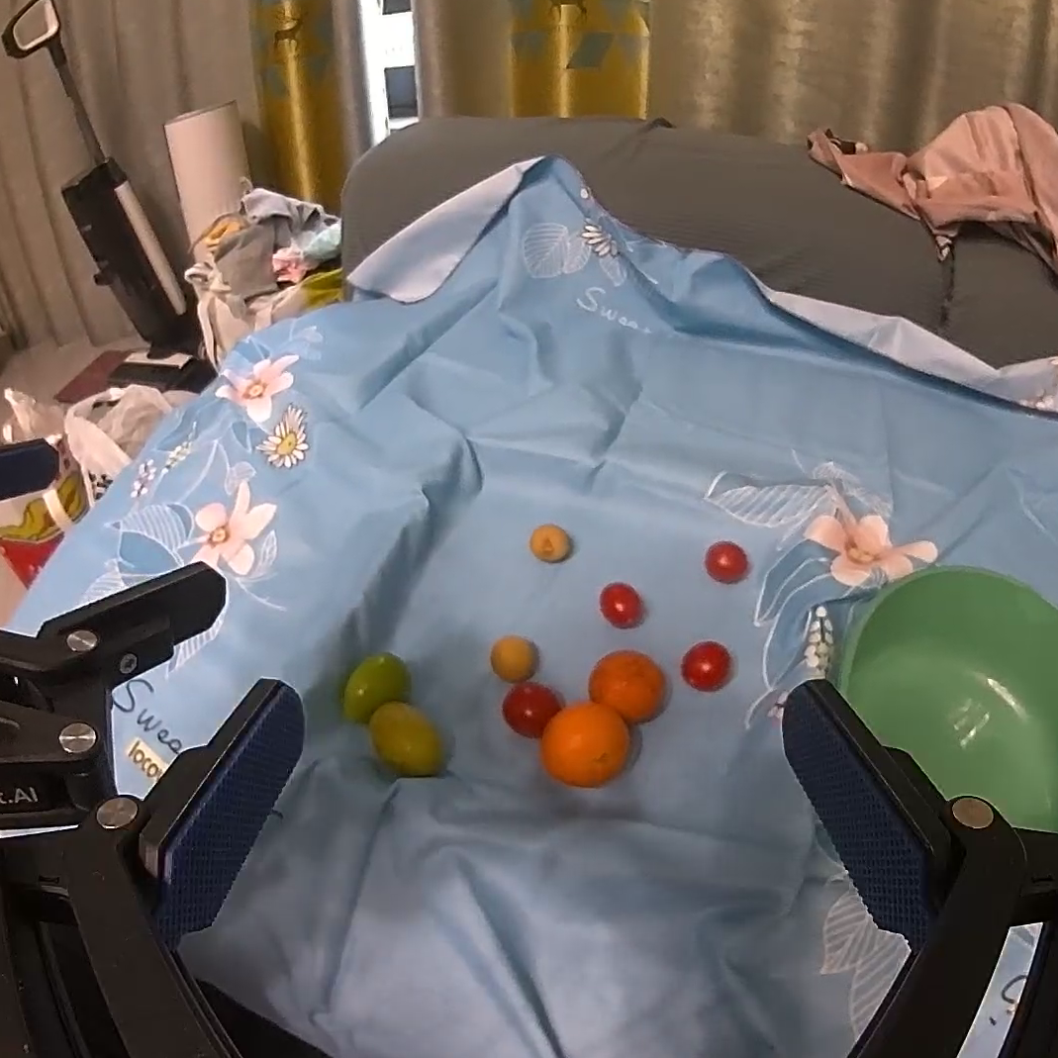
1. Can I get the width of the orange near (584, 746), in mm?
Approximately 44 millimetres
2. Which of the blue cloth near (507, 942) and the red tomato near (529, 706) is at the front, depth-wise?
The blue cloth
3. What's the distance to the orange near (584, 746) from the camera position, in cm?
Approximately 28.6 centimetres
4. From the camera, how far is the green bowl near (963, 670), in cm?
Approximately 31.9 centimetres
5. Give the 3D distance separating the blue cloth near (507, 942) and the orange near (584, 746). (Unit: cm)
Approximately 10.7 centimetres
